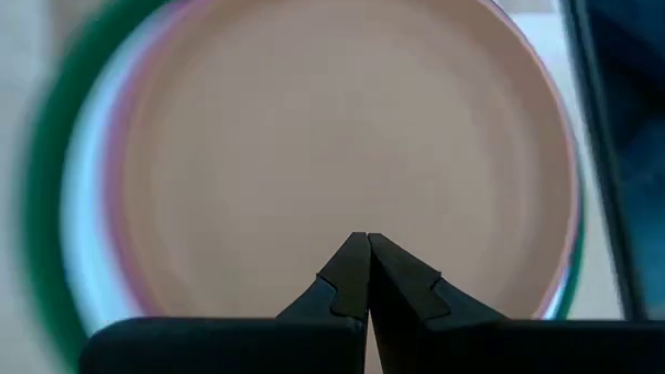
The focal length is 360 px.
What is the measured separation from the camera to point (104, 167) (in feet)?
0.45

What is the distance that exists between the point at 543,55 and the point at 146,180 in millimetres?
260

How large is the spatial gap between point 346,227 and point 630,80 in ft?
2.21

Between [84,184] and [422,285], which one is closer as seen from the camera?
[422,285]

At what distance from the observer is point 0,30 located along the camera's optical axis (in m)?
0.18

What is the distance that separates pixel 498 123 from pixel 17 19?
0.813 ft

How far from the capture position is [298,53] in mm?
163

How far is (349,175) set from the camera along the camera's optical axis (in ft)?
0.53

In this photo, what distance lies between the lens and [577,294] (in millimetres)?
232

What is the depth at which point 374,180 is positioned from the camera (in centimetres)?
16.3

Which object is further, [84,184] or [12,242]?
[12,242]

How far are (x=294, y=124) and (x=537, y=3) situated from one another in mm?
211

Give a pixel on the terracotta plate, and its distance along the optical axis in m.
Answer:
[350, 118], 0.165 m

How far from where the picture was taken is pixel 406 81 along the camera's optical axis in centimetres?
16.9

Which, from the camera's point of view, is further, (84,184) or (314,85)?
(314,85)

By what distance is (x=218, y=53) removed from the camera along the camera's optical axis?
0.15 m

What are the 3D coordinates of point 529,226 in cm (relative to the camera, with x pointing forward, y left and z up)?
(16.3, -9.0, -1.8)

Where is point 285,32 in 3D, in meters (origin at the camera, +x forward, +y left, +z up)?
(0.162, 0.021, 0.070)
